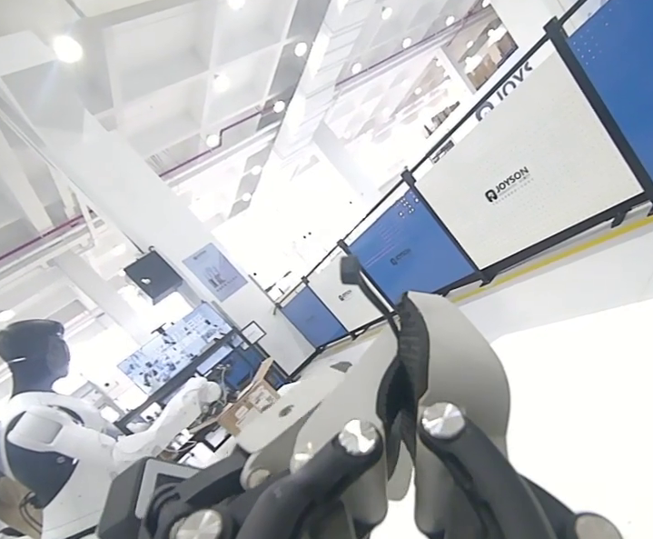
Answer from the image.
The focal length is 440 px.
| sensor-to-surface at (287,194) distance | 6.6 metres |
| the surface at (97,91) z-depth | 5.0 metres |
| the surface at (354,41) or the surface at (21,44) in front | The surface at (21,44) |
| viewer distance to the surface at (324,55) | 6.1 metres |
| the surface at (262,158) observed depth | 6.8 metres |
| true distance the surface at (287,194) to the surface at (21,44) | 3.2 metres |
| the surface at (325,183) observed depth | 6.6 metres |
